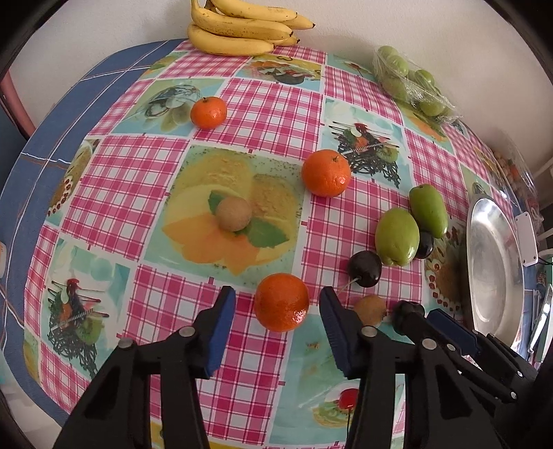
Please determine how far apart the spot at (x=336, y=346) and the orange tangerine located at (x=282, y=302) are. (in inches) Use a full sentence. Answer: The Euclidean distance from the spot at (x=336, y=346) to the orange tangerine located at (x=282, y=302) measures 1.7 inches.
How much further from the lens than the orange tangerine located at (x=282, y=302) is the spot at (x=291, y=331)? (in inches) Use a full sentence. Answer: From the viewpoint, the spot at (x=291, y=331) is farther than the orange tangerine located at (x=282, y=302) by approximately 1.0 inches.
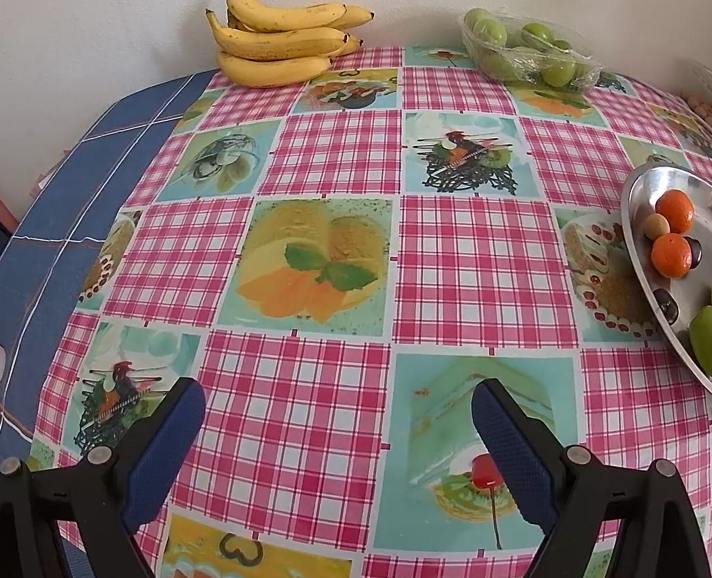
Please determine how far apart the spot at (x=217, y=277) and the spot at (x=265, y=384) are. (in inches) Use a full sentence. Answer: The Euclidean distance from the spot at (x=217, y=277) to the spot at (x=265, y=384) measures 3.8 inches.
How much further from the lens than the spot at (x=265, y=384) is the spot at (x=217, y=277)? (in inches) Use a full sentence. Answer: From the viewpoint, the spot at (x=217, y=277) is farther than the spot at (x=265, y=384) by approximately 1.9 inches.
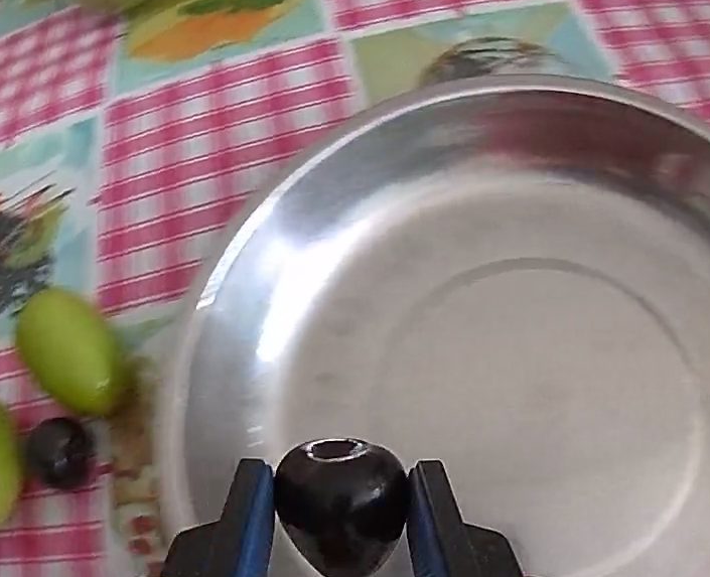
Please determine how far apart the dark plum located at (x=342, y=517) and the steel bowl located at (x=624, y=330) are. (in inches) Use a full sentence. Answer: The Euclidean distance from the dark plum located at (x=342, y=517) to the steel bowl located at (x=624, y=330) measures 5.3 inches.
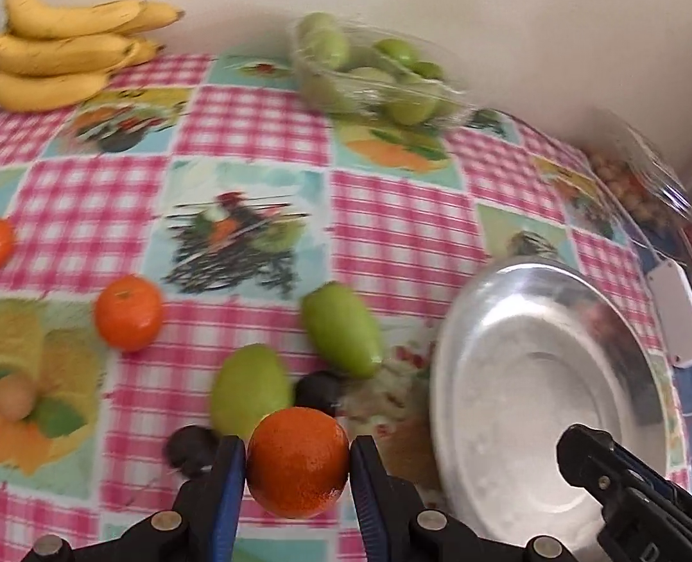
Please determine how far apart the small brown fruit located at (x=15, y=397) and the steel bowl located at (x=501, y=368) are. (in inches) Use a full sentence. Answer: The Euclidean distance from the small brown fruit located at (x=15, y=397) to the steel bowl located at (x=501, y=368) measures 11.5 inches.
